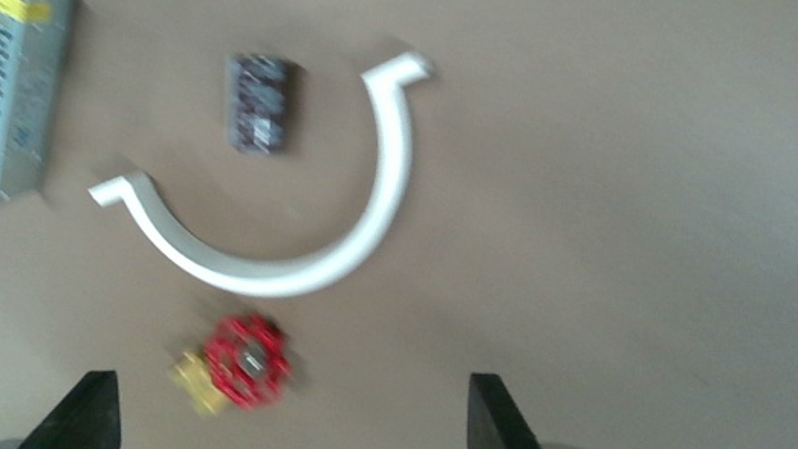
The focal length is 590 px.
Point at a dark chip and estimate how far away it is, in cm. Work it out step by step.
Pixel: (262, 103)
Opposite edges: (261, 54), (261, 153)
Apparent size = 153 − 54 = 99 px
Real size ≈ 4.9 cm
Depth = focal length × real size ÷ apparent size = 590 × 4.9 ÷ 99 = 29.2 cm
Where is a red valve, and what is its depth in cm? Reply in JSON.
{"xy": [246, 359], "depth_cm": 33.0}
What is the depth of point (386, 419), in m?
0.356
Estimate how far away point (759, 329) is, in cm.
28.9
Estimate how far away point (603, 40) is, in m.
0.270
